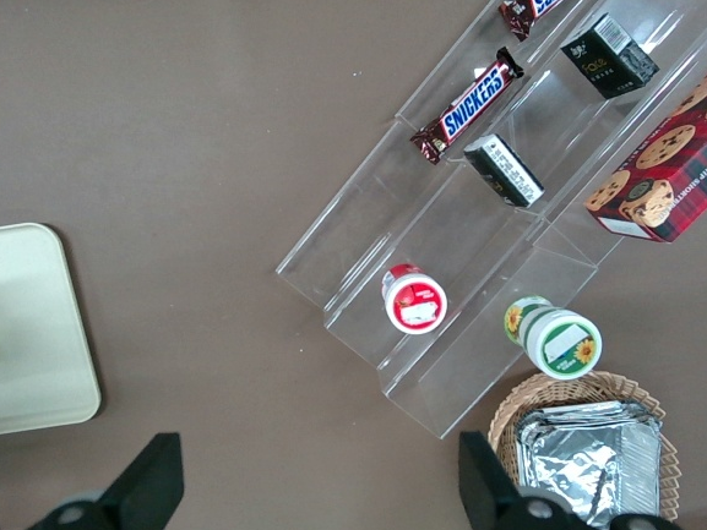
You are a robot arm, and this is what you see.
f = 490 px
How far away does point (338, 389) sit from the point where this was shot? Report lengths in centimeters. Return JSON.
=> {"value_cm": 63.7}
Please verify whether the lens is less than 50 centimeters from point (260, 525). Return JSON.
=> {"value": false}
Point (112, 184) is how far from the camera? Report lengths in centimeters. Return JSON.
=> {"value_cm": 58.6}
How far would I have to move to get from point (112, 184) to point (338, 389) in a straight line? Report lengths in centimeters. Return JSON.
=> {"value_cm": 37.9}
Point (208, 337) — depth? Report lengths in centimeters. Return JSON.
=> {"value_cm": 62.2}
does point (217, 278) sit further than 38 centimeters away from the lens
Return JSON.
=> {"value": true}
